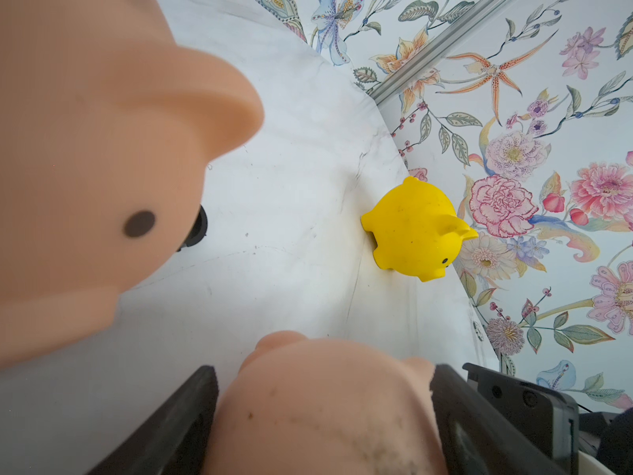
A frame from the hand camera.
Q1. remaining fingertip advance to the piggy bank at (419, 231)?
A1. 201 mm.

Q2. I need to center on the piggy bank at (419, 231). Shift left or right?
A2. Right.

